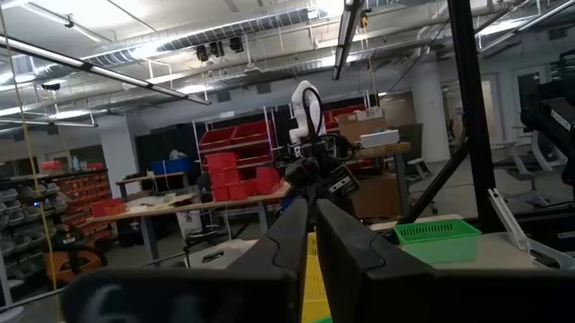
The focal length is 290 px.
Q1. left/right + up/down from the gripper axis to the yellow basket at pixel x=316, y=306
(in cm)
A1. 3.0 centimetres right / 29.9 centimetres down

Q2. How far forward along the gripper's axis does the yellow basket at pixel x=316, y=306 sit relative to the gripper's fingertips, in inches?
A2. Approximately 9.6 inches

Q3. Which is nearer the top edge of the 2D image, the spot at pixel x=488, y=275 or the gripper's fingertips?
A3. The gripper's fingertips

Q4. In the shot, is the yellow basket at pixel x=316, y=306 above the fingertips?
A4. No

